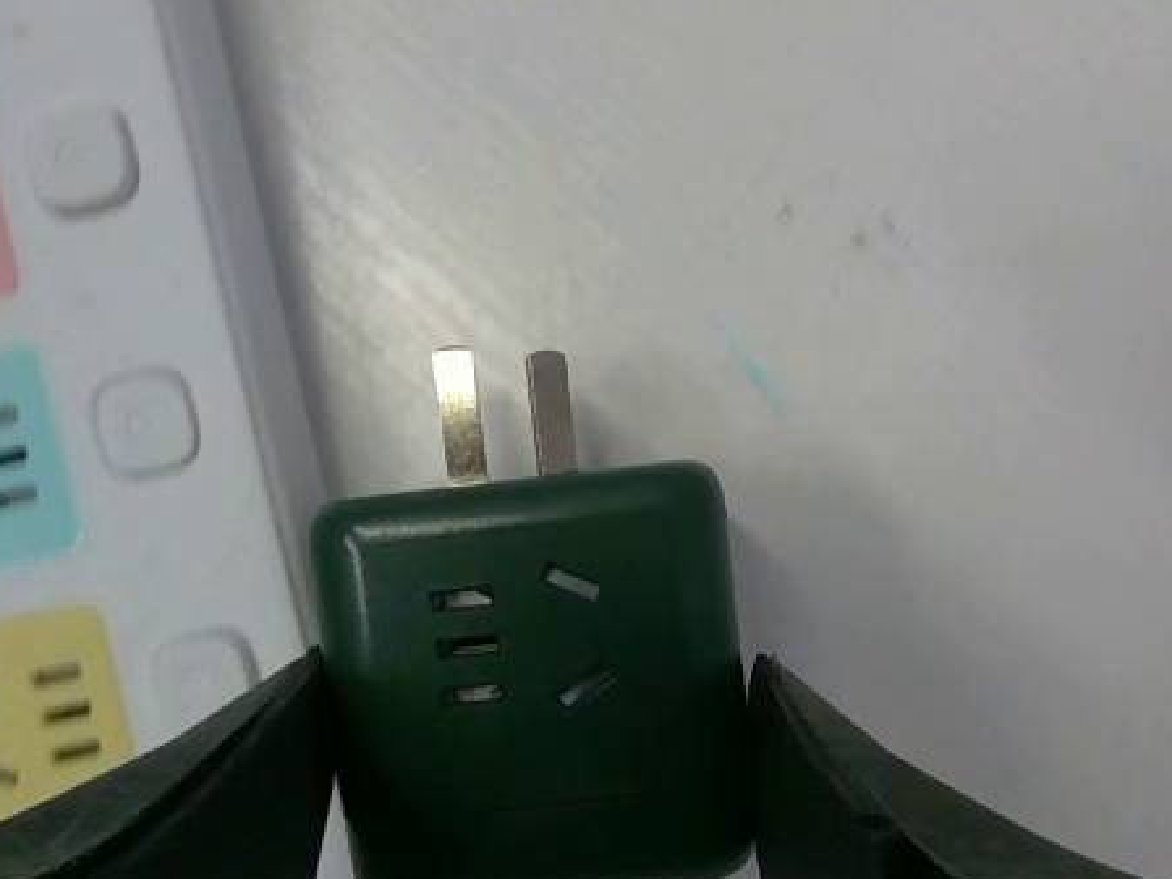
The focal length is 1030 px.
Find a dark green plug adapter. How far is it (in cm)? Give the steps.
Location: (532, 637)
Opposite edges: (322, 643), (730, 601)
Size in the image = sqrt((730 - 322)^2 + (643 - 601)^2) = 410 px
Real size ≈ 5.4 cm
Distance = focal length * real size / size in the image = 1030 * 5.4 / 410 = 13.6 cm
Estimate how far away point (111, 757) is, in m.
0.17
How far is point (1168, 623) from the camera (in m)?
0.19
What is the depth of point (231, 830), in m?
0.10
